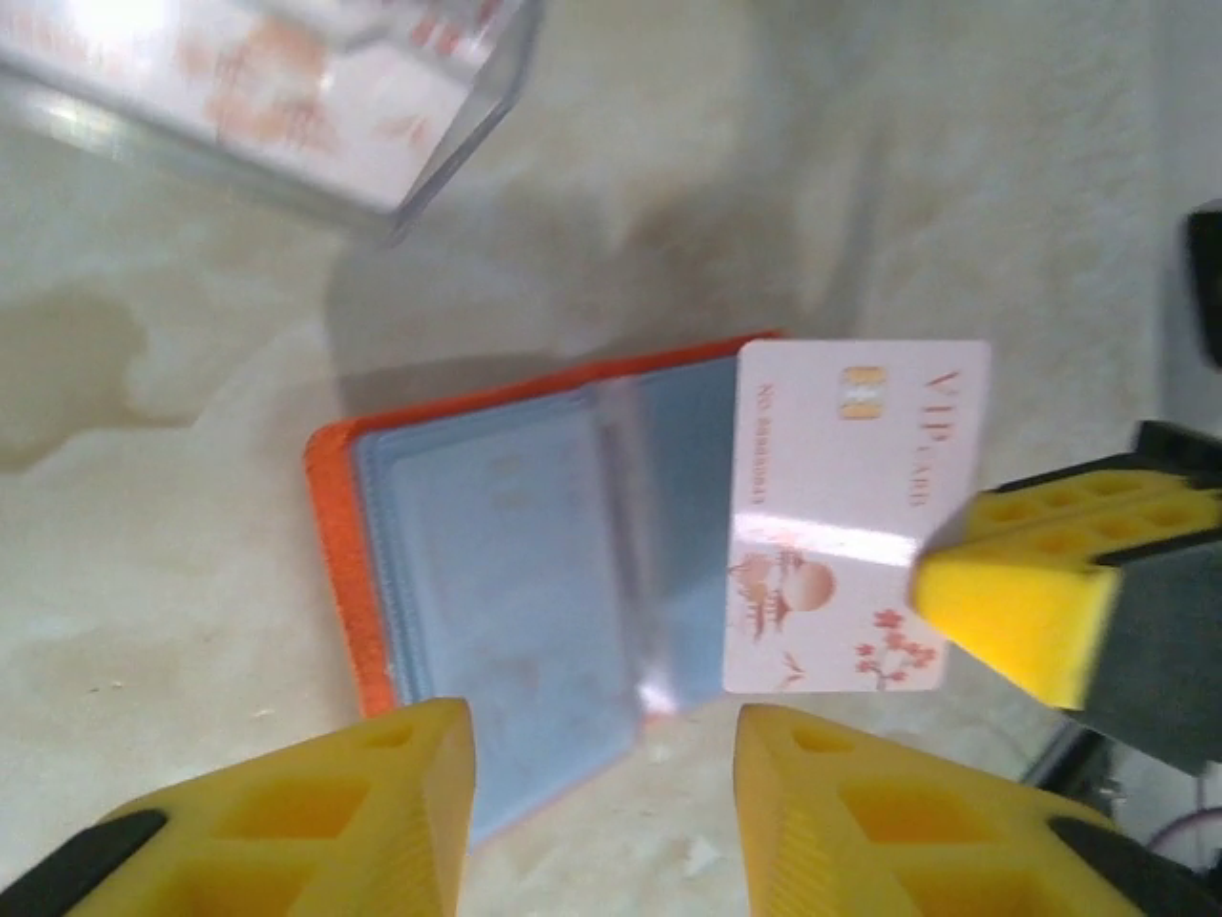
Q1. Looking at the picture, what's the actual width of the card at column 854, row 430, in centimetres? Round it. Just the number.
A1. 5

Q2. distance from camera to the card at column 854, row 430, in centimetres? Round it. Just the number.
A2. 16

